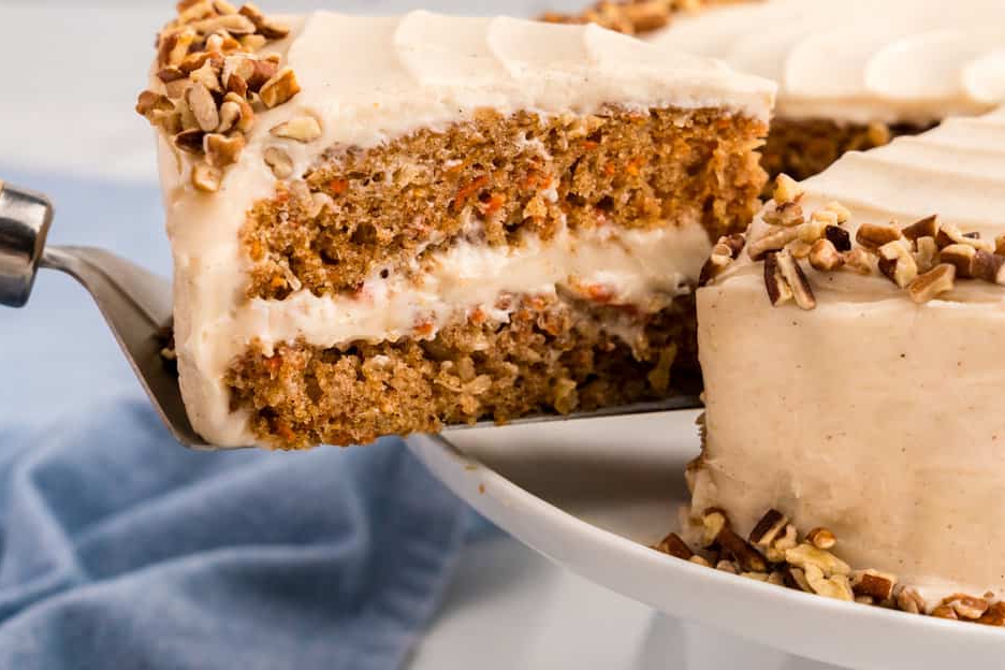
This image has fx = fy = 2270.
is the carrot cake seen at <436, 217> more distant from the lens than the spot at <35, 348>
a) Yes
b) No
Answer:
b) No
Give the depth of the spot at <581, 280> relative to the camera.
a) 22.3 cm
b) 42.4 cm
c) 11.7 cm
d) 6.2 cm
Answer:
b) 42.4 cm
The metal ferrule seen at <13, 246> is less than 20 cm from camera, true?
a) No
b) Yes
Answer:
a) No
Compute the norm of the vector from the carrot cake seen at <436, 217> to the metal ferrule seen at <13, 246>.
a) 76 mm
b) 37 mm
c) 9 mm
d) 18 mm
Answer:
a) 76 mm
